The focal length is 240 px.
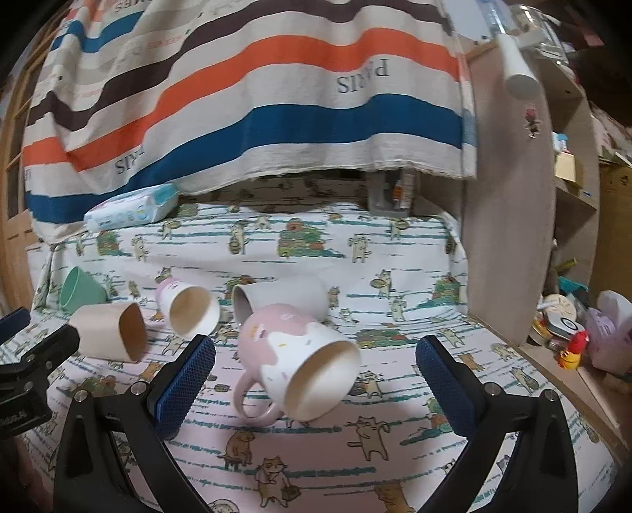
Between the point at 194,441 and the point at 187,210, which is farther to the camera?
the point at 187,210

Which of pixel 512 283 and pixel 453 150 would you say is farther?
pixel 453 150

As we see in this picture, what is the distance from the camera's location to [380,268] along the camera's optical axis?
0.416m

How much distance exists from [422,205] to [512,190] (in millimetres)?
198

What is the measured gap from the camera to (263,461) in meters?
0.139

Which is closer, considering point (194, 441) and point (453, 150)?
point (194, 441)

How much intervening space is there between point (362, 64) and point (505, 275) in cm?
41.3

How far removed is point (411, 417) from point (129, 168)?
2.213 ft

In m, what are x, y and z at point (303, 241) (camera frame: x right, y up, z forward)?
(-0.021, 0.040, 0.387)

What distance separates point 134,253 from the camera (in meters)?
0.359

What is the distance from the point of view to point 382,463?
0.137 metres

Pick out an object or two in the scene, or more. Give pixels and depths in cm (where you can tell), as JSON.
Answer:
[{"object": "wooden panel", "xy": [509, 236], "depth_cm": 28.0}, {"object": "pink-and-white mug", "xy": [292, 362], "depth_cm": 16.0}, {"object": "beige cup", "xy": [110, 331]}]

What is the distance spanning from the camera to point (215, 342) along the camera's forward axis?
29.7 centimetres

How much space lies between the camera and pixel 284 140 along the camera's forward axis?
321mm

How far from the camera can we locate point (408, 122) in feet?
0.940

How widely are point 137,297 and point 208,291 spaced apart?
237mm

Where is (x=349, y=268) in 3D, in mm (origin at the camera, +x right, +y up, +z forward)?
(56, -3, 409)

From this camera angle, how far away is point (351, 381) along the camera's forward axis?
20.3cm
